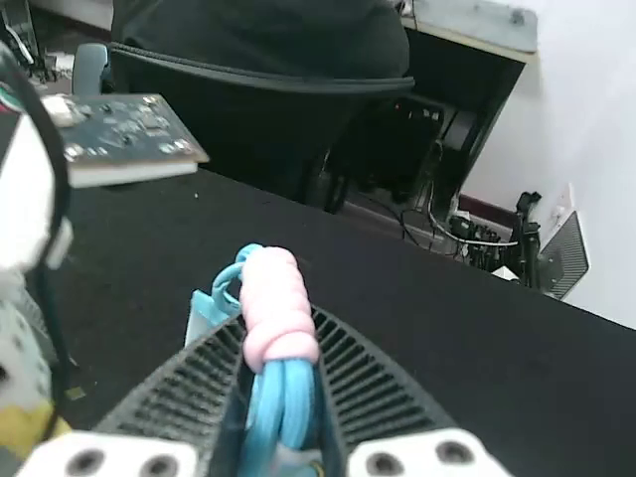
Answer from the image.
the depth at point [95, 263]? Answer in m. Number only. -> 0.449
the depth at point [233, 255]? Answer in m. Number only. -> 0.480
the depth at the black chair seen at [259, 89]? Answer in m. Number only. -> 0.650
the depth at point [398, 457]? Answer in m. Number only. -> 0.076
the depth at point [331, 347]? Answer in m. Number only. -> 0.109
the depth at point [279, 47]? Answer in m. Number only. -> 0.666
